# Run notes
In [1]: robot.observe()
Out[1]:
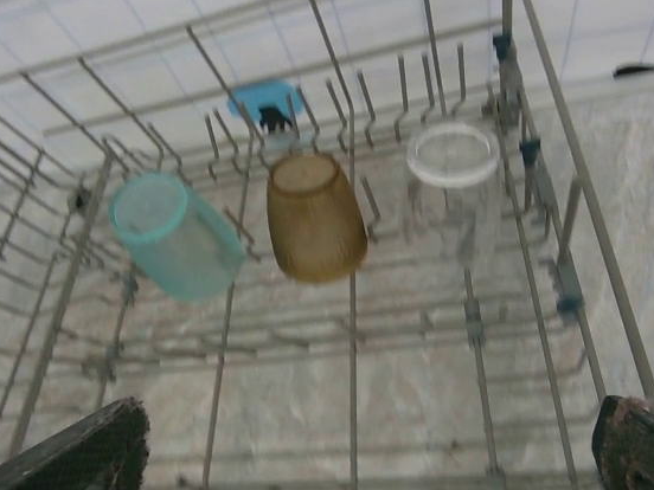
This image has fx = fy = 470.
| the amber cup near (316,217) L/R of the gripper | Left. |
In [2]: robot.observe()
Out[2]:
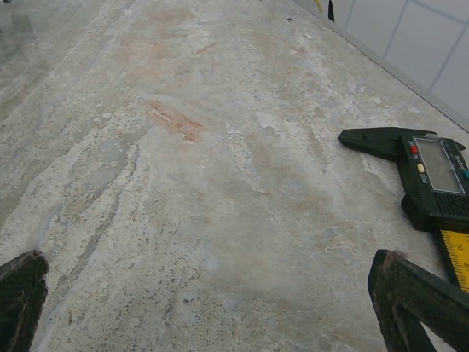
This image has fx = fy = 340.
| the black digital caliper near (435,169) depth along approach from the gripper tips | 8 centimetres. |
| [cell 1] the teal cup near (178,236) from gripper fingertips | 26 centimetres. |
